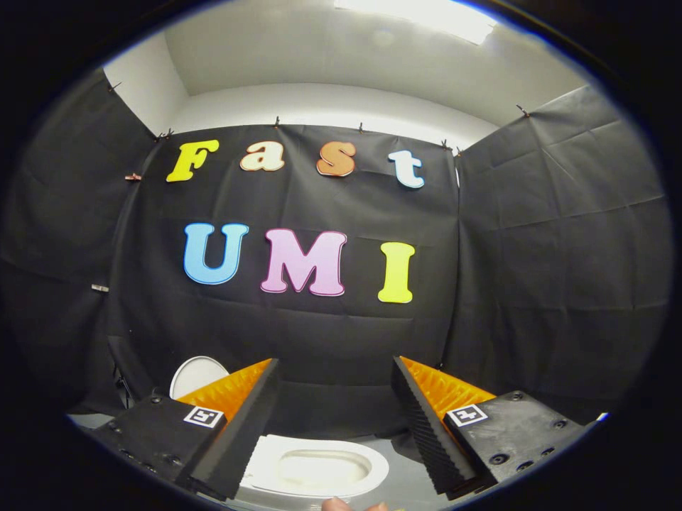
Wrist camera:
What's the depth to point (x=450, y=342) (centimetres)?
100.5 centimetres

Where in the image can you see any cloth wall? Answer 'absent' if you can't see it.
(x=334, y=333)

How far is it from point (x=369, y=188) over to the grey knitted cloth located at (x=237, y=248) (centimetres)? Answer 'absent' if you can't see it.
absent

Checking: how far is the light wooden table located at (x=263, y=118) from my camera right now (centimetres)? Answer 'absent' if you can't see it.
absent

Estimate, in the real 3D scene, the distance from point (x=423, y=204) to point (x=283, y=253). In centimetres, please.
76.2 centimetres

